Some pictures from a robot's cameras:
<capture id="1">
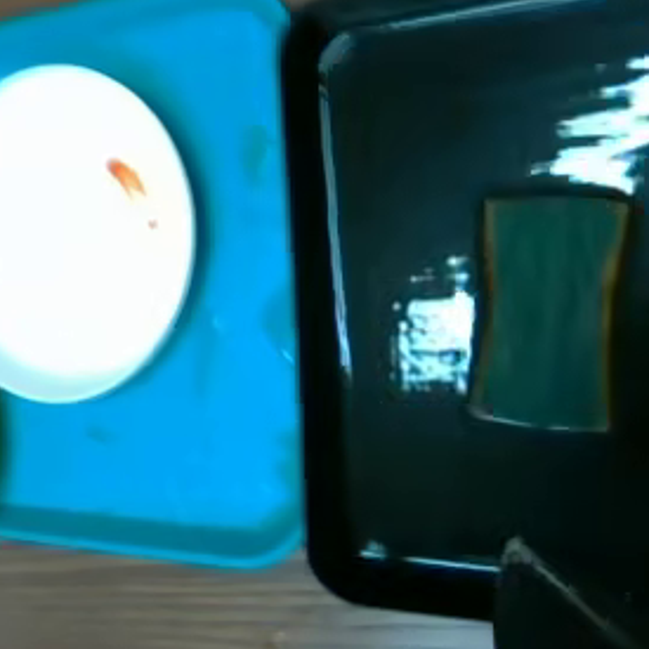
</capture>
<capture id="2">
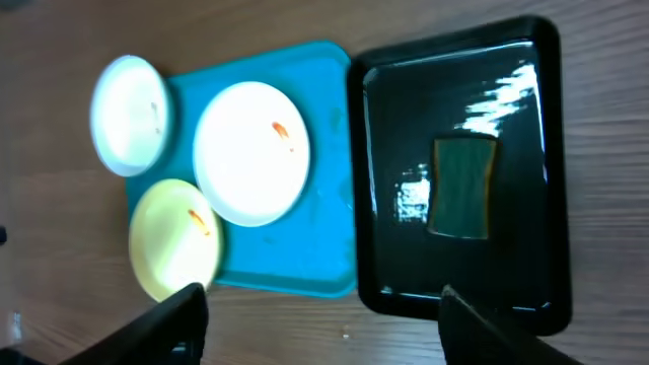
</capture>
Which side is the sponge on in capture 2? right
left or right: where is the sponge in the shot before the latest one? right
